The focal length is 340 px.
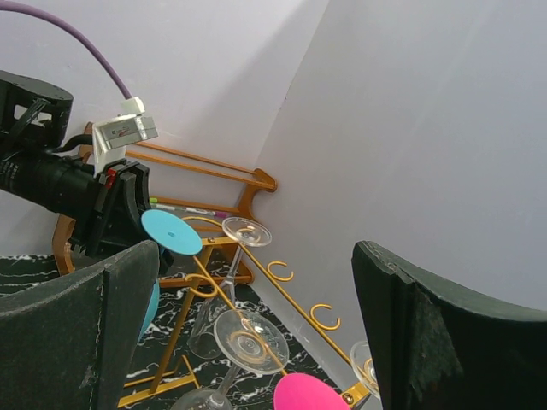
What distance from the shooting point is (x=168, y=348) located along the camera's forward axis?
0.497m

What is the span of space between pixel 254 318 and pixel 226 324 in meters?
0.032

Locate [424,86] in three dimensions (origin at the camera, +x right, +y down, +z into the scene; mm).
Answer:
(325, -263, 722)

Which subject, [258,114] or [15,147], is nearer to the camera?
[15,147]

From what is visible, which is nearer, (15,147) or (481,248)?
(15,147)

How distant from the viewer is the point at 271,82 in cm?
90.9

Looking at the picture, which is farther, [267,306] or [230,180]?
[230,180]

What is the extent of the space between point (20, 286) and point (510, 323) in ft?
2.580

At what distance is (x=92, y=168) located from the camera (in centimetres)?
34.7

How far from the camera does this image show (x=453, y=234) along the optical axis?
67.1cm

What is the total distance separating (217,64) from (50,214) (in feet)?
1.666

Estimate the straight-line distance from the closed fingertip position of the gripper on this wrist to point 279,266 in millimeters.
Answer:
814

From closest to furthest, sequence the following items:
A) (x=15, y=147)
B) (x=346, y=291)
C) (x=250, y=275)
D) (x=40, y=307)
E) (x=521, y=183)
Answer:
(x=40, y=307)
(x=15, y=147)
(x=521, y=183)
(x=346, y=291)
(x=250, y=275)

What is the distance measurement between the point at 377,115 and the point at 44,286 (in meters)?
0.800

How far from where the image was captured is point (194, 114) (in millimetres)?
823

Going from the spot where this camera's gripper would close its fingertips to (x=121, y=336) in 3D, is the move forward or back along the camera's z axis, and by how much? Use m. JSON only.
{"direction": "back", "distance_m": 0.040}

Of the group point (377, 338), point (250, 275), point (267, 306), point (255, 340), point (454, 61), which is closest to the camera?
point (377, 338)

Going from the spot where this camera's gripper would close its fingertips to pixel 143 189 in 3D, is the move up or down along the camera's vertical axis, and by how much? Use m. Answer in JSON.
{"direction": "up", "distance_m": 0.039}

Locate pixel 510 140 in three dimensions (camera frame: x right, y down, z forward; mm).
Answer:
(439, -126, 617)

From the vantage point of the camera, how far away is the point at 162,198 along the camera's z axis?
34.15 inches

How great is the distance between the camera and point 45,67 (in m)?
0.600

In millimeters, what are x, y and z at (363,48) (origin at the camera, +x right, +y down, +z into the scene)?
(219, -391, 815)

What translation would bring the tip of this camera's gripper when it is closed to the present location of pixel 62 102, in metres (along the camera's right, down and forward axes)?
(-0.195, -0.118, 0.170)

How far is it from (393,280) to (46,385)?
93 mm

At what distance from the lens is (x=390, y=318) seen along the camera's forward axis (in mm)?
107

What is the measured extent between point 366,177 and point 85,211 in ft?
2.053

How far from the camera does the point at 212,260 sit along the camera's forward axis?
100.8 centimetres
